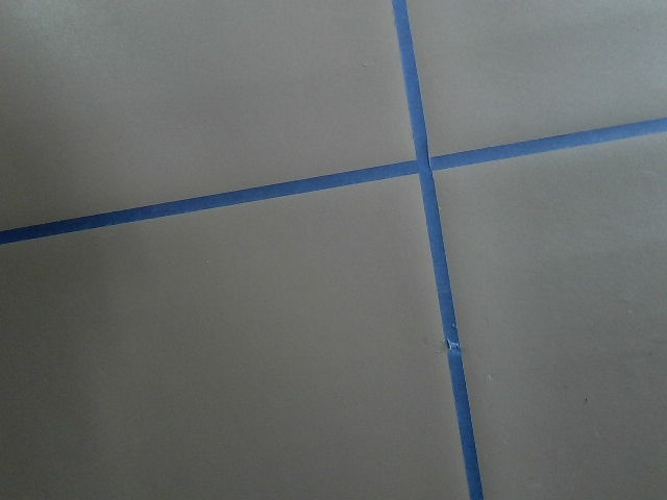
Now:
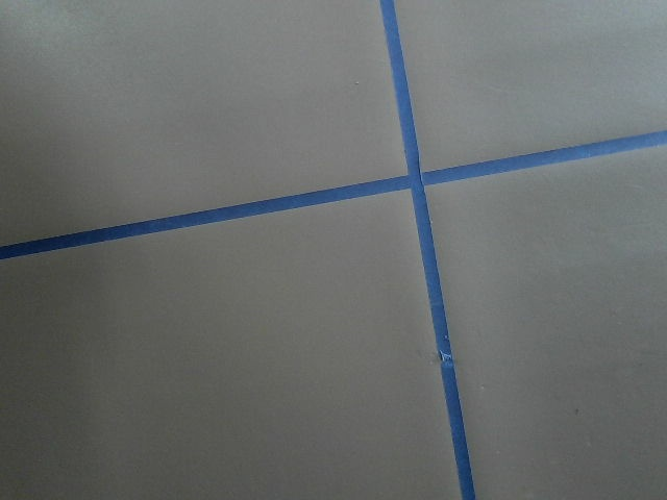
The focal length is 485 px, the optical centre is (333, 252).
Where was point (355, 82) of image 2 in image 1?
[363, 64]
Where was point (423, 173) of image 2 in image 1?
[432, 157]
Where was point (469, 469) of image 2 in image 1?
[476, 459]
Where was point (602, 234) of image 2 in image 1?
[614, 221]
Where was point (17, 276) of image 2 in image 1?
[15, 261]
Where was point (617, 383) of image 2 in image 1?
[627, 373]
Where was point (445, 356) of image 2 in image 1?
[452, 345]
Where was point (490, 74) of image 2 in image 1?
[501, 56]
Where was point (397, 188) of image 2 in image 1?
[405, 172]
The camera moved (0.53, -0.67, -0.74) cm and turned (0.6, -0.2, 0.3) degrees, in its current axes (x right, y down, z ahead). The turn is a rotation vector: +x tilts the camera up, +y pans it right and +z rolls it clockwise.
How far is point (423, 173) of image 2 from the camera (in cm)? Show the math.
Same point in image 1: (432, 157)
Lens distortion: small
Without the rotation = (432, 157) rotated by (-0.6, 0.2, -0.3) degrees = (433, 162)
Shift in y = 162 - 173 = -11 px
Pixels from centre = 162 - 252 = -90 px
Depth = (focal length * move down - pixels from centre * move ahead) / shift = (485 * (-0.67) - (-90) * (-0.74)) / (-11) = (-324.95 - 66.6) / (-11) = -391.55 / (-11) = 35.6 cm
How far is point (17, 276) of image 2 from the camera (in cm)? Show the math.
Same point in image 1: (15, 261)
Lens distortion: small
Without the rotation = (15, 261) rotated by (-0.6, 0.2, -0.3) degrees = (17, 268)
Shift in y = 268 - 276 = -8 px, too small to triangulate
Estimated depth ≈ 37.7 cm
